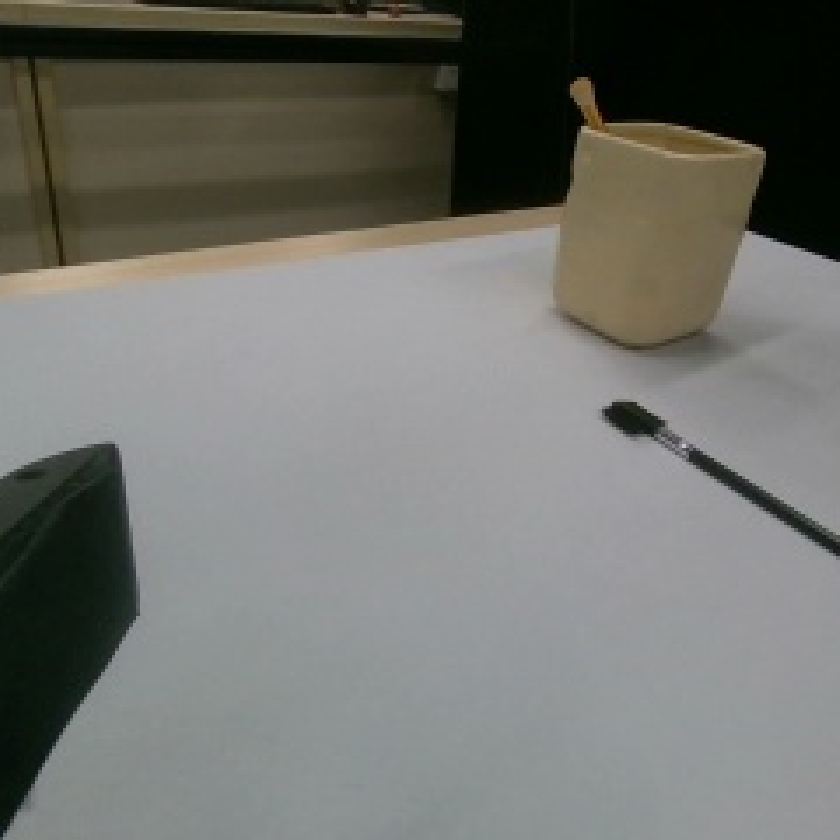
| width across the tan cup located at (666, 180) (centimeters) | 9.6 |
